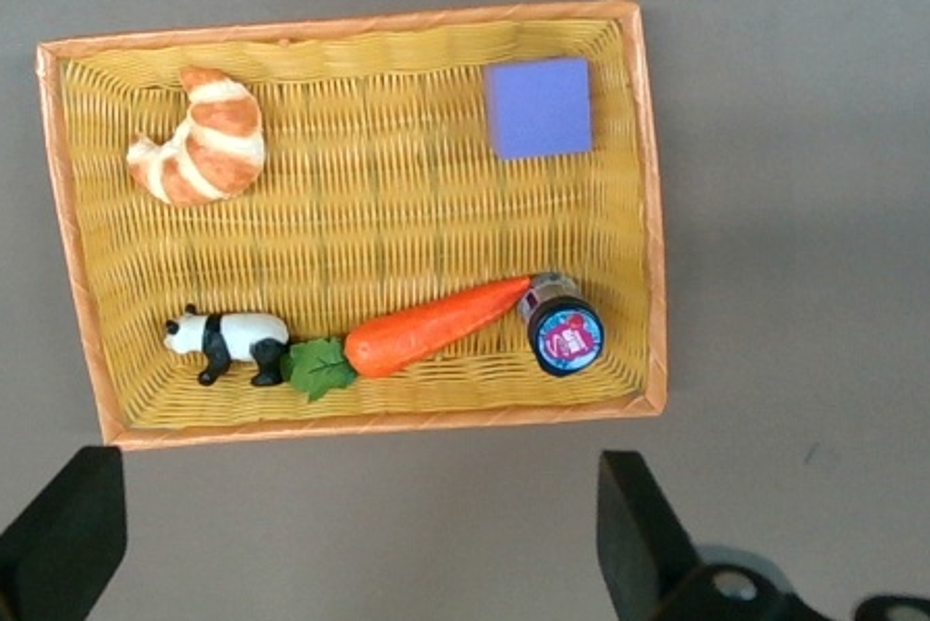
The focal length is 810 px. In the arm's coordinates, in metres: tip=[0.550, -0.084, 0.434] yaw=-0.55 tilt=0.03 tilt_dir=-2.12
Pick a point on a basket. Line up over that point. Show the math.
Basket: pixel (385, 206)
Going straight down, the gripper lands at: (398, 210)
Gap right in the image ≈ -0.010 m
Gap up in the image ≈ 0.003 m
Image right, in the arm's axes = (cos(yaw), sin(yaw)) = (cos(-0.55), sin(-0.55)) = (0.853, -0.523)
Image up, in the arm's axes = (-sin(yaw), cos(yaw)) = (0.523, 0.853)
Move = gap right * image right + gap up * image up = -0.010 * (0.853, -0.523) + 0.003 * (0.523, 0.853) = (-0.007, 0.008) m
Goal = tip + move = (0.550, -0.084) + (-0.007, 0.008) = (0.543, -0.076) m
Length of the move = sqrt((-0.007)^2 + 0.008^2) = 0.011 m
Lined up already (within 0.02 m)? 0.011 < 0.02, so yes
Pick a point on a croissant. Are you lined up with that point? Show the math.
Croissant: pixel (212, 154)
Going straight down, the gripper lands at: (398, 210)
Gap right in the image ≈ -0.123 m
Gap up in the image ≈ 0.046 m
Image right, in the arm's axes = (cos(yaw), sin(yaw)) = (cos(-0.55), sin(-0.55)) = (0.853, -0.523)
Image up, in the arm's axes = (-sin(yaw), cos(yaw)) = (0.523, 0.853)
Move = gap right * image right + gap up * image up = -0.123 * (0.853, -0.523) + 0.046 * (0.523, 0.853) = (-0.081, 0.104) m
Goal = tip + move = (0.550, -0.084) + (-0.081, 0.104) = (0.469, 0.020) m
Length of the move = sqrt((-0.081)^2 + 0.104^2) = 0.132 m
Lined up (within 0.02 m)? 0.132 >= 0.02, so no
